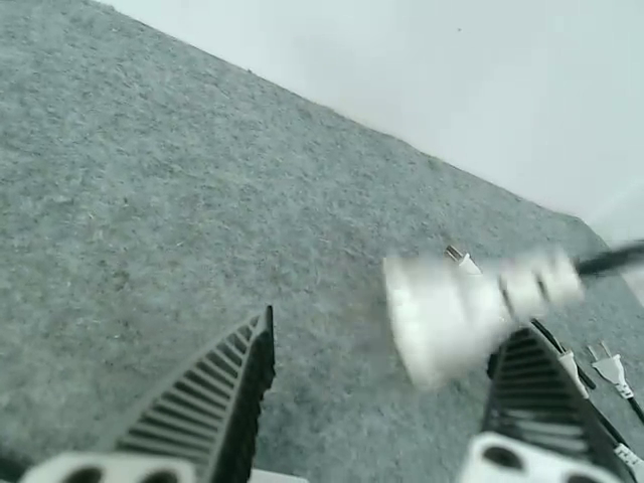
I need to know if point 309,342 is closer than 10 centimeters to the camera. no
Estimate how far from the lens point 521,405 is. 8.9 centimeters
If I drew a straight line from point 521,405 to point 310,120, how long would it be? 38.0 centimeters
